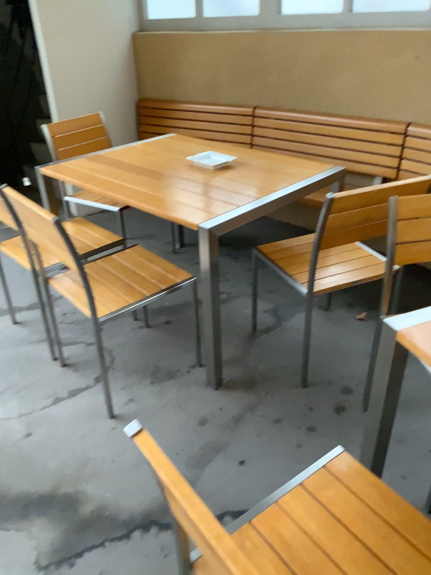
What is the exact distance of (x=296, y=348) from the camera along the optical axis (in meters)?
2.25

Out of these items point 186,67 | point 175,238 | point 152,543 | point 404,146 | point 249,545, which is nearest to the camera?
point 249,545

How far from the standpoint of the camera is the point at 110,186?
2082 millimetres

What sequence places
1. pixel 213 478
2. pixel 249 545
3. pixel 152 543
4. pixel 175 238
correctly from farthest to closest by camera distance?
pixel 175 238, pixel 213 478, pixel 152 543, pixel 249 545

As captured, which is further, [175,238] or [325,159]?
[175,238]

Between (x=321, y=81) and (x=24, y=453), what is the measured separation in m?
2.61

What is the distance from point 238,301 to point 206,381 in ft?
2.29

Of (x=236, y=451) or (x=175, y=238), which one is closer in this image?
(x=236, y=451)

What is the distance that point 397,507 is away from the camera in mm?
997

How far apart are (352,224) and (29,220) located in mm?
1177

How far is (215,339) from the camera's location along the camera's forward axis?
1.91 m

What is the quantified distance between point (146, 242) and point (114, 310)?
1530 millimetres

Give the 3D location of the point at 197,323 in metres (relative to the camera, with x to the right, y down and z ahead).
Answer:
(-0.08, 0.20, 2.28)

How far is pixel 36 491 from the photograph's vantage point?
5.19 ft

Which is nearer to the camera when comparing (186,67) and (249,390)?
(249,390)

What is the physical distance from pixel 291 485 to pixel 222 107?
2932mm

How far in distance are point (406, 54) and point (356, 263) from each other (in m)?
1.38

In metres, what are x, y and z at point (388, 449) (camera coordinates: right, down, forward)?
(0.62, 0.60, 1.69)

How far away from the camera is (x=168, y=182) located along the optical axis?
205 cm

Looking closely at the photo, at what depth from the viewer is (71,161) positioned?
2447 mm

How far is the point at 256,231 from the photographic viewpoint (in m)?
3.30

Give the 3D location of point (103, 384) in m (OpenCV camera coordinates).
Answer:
(-0.46, 0.42, 1.96)

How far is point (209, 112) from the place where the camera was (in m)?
3.51
